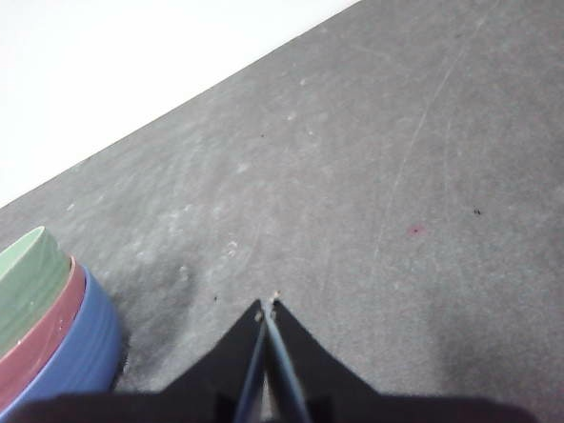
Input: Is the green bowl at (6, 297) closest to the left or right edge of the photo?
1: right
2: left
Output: 2
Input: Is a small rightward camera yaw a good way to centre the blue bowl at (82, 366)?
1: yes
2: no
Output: 2
